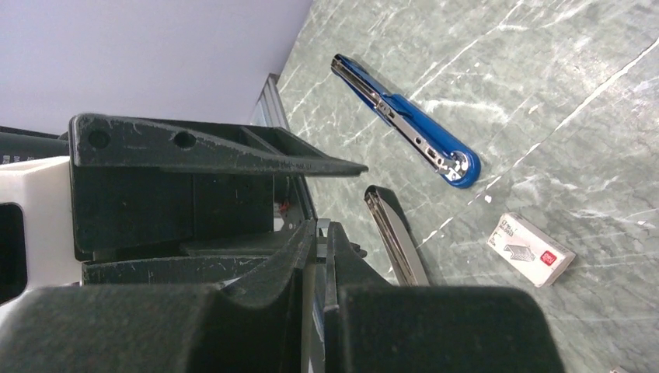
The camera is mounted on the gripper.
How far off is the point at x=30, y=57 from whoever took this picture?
The point at x=30, y=57 has a depth from the camera of 60.5 centimetres.
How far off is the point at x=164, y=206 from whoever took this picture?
The point at x=164, y=206 has a depth from the camera of 16.9 centimetres.
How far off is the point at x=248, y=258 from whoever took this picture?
The point at x=248, y=258 has a depth from the camera of 15.4 centimetres.
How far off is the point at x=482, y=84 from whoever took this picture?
The point at x=482, y=84 has a depth from the camera of 31.2 centimetres.
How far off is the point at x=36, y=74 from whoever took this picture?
The point at x=36, y=74 has a depth from the camera of 62.9 centimetres.
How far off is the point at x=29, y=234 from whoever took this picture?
The point at x=29, y=234 has a depth from the camera of 14.7 centimetres.
